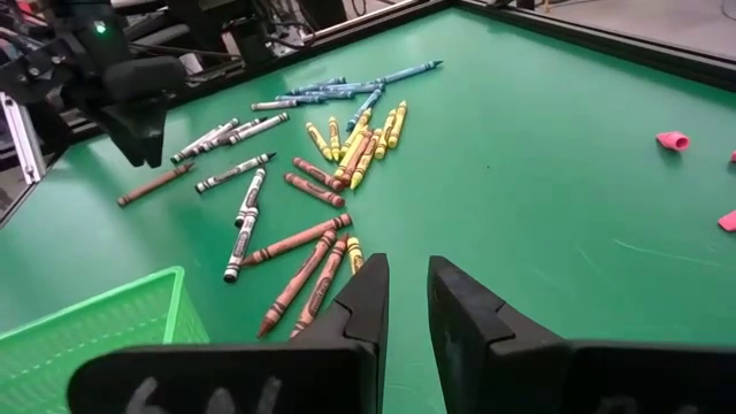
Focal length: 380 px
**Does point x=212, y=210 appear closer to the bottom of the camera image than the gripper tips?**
No.

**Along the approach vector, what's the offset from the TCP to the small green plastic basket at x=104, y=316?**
~8.2 cm.

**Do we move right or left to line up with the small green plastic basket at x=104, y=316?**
Left.

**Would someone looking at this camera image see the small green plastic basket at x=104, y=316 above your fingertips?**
No.

